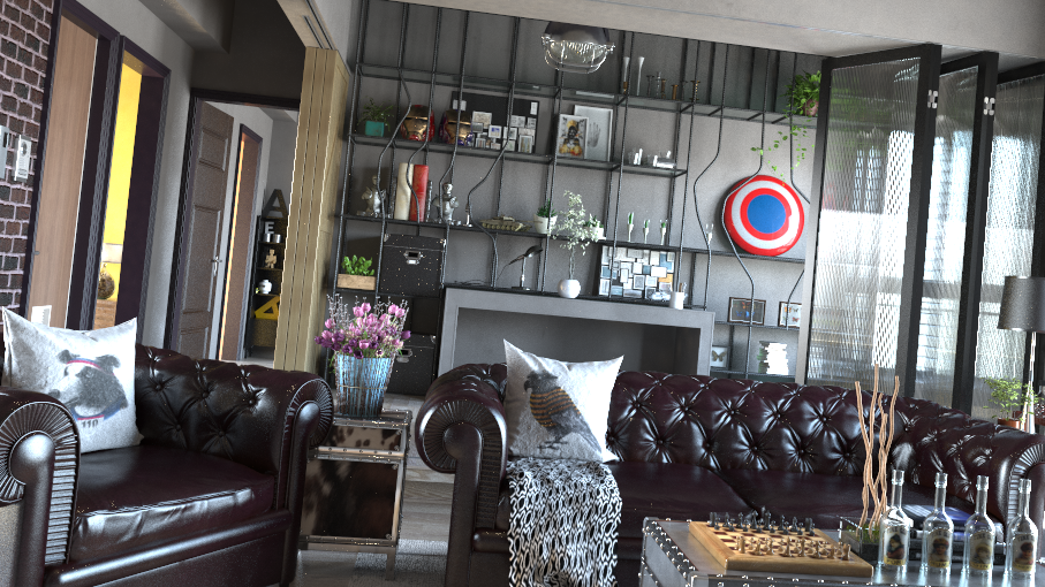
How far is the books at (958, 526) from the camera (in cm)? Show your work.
Edges: (909, 520), (1003, 528)
Actual span ≈ 30.2 cm
Span in the image = √((1003 - 909)² + (528 - 520)²) = 94 px
Focal length ≈ 1020 px
Distance from the camera = focal length · actual span / span in the image = 1020 · 30.2 / 94 = 327.7 cm
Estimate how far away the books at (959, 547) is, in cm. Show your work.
Edges: (909, 549), (1004, 548)
Actual span ≈ 30.3 cm
Span in the image = √((1004 - 909)² + (549 - 548)²) = 95 px
Distance from the camera = focal length · actual span / span in the image = 1020 · 30.3 / 95 = 325.3 cm
